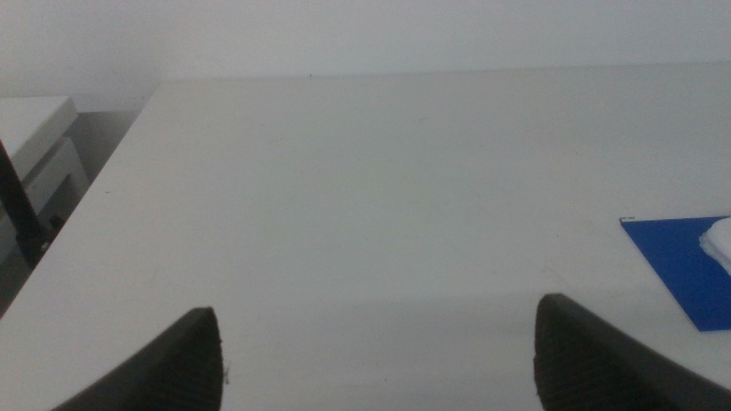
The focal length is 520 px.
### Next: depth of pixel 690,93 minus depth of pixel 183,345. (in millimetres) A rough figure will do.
456 mm farther.

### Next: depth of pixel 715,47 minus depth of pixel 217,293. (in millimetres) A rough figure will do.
294 mm farther.

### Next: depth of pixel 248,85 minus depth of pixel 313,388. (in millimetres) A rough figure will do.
355 mm farther.

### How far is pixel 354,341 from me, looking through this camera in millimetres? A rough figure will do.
285 mm.

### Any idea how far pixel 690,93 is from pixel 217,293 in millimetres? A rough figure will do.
Looks like 523 mm.

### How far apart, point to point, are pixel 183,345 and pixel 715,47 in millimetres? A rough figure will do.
I'd say 716 mm.

